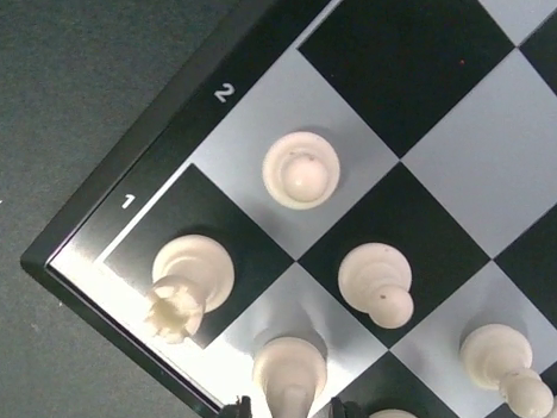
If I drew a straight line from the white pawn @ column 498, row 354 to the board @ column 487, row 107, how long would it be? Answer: 5.4cm.
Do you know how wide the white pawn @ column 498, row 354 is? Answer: 1.3cm.
